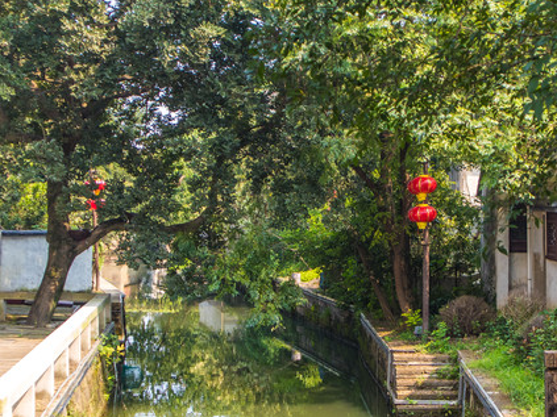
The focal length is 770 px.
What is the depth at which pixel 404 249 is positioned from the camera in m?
16.0

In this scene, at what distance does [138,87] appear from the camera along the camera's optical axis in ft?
47.3

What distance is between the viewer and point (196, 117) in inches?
524

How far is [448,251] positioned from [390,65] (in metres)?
12.5

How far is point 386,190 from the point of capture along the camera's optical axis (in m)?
15.6

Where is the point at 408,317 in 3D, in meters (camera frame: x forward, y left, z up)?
(14.84, -2.53, -2.12)

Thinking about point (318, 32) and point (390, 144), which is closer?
point (318, 32)

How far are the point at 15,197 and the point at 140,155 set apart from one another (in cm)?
237

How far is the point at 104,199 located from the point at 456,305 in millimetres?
6810

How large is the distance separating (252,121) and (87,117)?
344 cm

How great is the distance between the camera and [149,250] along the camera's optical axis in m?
14.2

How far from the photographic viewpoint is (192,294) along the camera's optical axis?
1642 centimetres

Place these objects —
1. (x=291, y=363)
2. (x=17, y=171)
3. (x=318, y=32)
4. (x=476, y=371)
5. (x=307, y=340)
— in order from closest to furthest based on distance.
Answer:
(x=318, y=32)
(x=476, y=371)
(x=17, y=171)
(x=291, y=363)
(x=307, y=340)

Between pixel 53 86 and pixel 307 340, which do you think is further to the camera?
pixel 307 340

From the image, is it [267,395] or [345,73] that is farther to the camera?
[267,395]

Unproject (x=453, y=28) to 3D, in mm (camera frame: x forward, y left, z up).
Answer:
(5761, -1310, 1348)

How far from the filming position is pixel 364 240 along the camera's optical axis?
55.6ft

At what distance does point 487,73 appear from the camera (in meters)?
5.10

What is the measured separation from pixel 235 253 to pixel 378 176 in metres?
3.80

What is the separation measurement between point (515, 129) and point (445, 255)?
23.0 feet

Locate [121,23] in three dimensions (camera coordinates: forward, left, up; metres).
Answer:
(12.83, 2.51, 2.98)

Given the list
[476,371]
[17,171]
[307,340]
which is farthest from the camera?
[307,340]

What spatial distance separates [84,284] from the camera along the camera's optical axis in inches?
810
